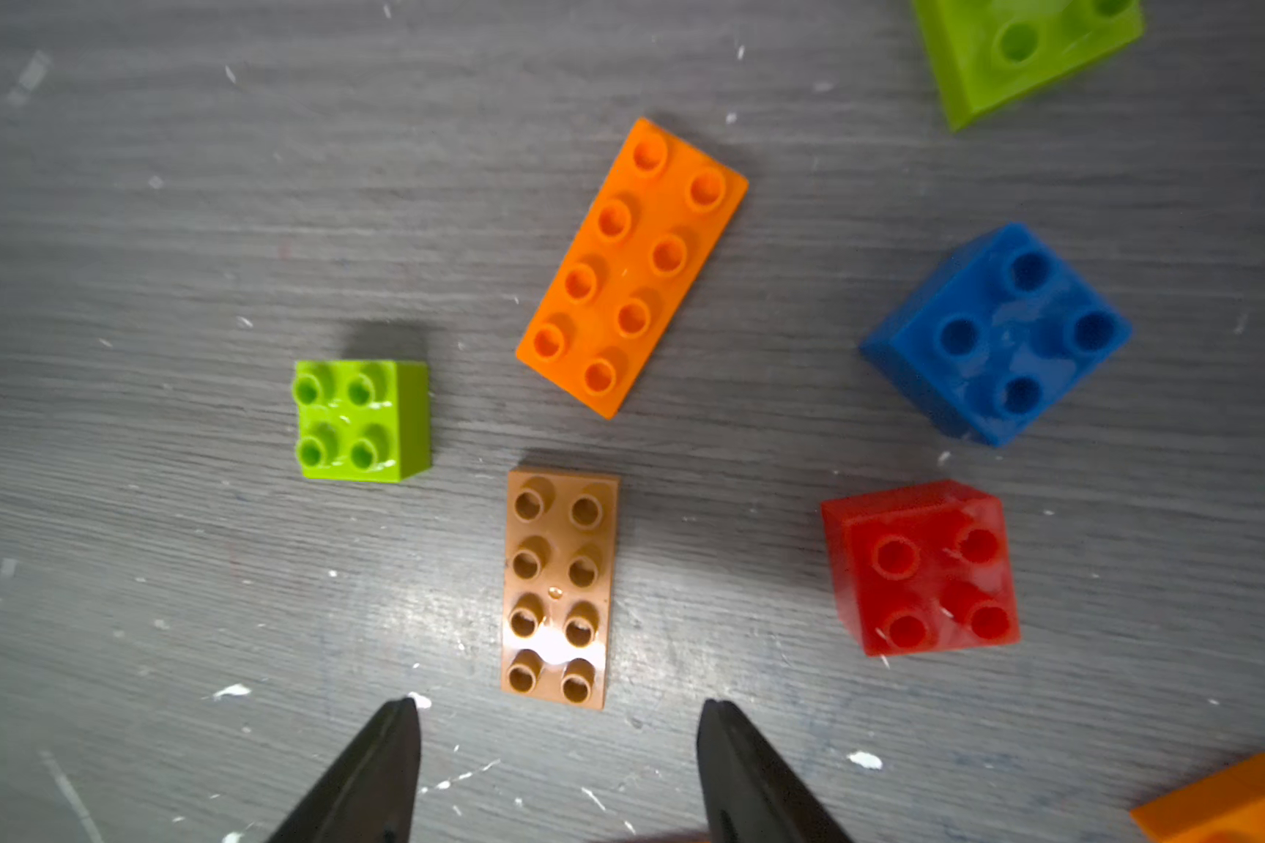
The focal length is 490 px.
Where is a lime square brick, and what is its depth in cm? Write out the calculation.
Location: (362, 419)
Opposite edges: (298, 421), (429, 421)
Span in pixels = 429 - 298 = 131 px
Actual span ~ 3.6 cm
Depth = focal length * actual span / span in pixels = 490 * 3.6 / 131 = 13.5 cm
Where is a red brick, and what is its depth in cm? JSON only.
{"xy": [921, 567], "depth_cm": 10.8}
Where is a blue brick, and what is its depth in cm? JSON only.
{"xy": [997, 335], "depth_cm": 10.1}
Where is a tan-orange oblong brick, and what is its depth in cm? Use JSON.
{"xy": [556, 585], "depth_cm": 13.8}
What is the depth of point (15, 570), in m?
0.203
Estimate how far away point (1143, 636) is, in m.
0.116
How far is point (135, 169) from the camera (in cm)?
16.6
